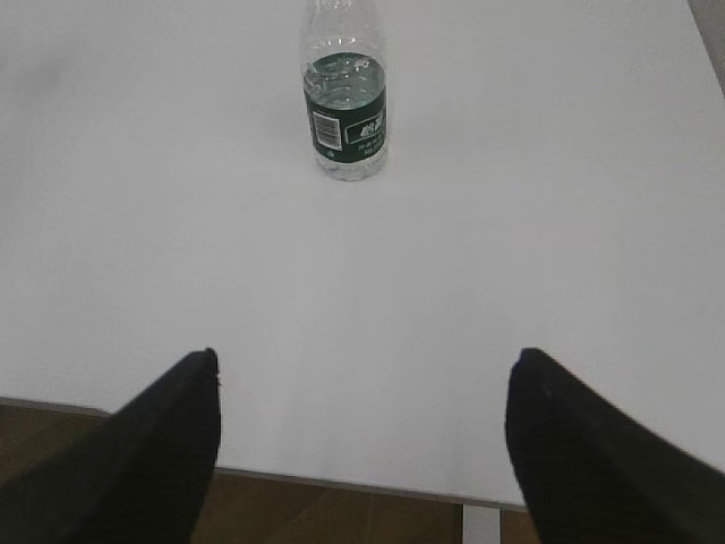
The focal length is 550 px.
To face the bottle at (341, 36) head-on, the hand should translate 0.6cm left and 5.0cm up.
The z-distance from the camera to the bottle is 35.9cm.
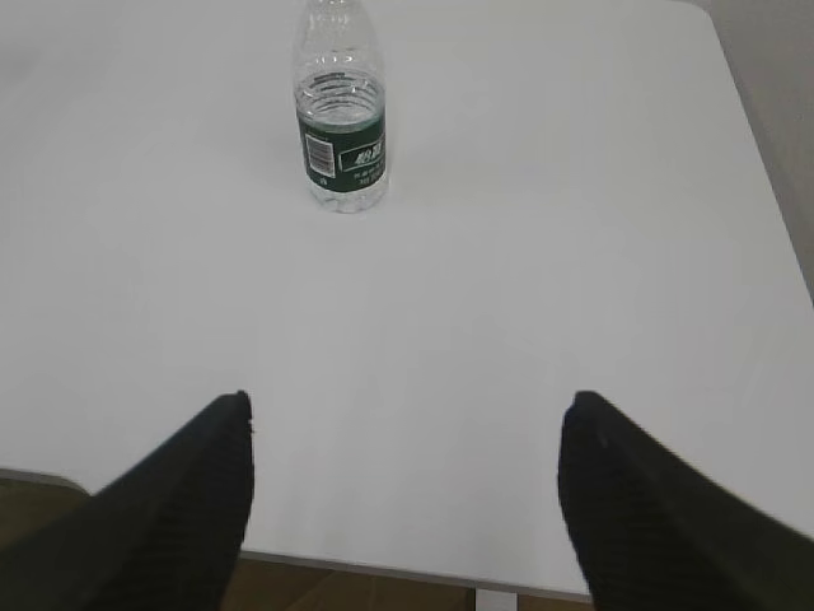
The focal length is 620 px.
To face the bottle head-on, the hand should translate 3.3cm left and 4.1cm up.
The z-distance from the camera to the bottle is 36.9cm.
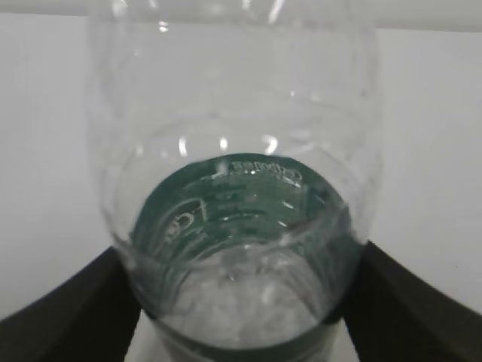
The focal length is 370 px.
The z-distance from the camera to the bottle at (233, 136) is 26.2cm.
